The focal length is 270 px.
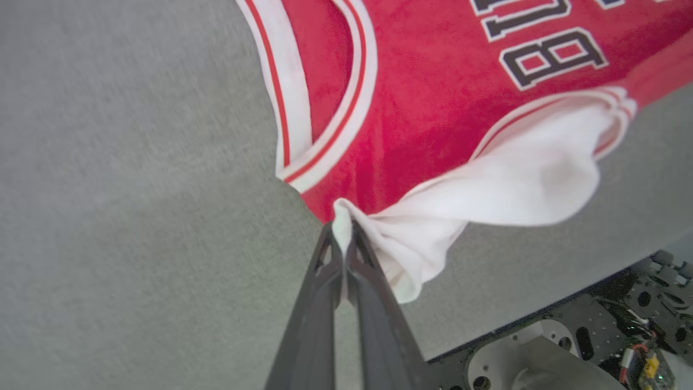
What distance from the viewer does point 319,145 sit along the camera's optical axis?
15.6 centimetres

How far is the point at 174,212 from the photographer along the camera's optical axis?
15.5cm

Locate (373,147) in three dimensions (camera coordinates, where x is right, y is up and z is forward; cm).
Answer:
(1.9, 2.3, 16.0)

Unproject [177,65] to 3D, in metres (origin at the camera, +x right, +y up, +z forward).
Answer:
(-0.098, 0.071, 0.156)

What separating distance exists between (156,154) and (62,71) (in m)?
0.085

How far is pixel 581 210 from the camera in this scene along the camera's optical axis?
174 millimetres

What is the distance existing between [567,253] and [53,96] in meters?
0.352

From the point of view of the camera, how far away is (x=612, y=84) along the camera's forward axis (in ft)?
0.536

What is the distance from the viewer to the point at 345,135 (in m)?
0.156

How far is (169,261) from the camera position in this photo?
0.512 feet

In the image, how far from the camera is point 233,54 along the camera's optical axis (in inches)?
6.15

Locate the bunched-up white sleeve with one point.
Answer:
(520, 184)

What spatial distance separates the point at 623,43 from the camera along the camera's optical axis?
16.3cm

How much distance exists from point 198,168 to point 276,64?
0.076 meters

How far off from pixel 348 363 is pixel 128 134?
0.657 ft
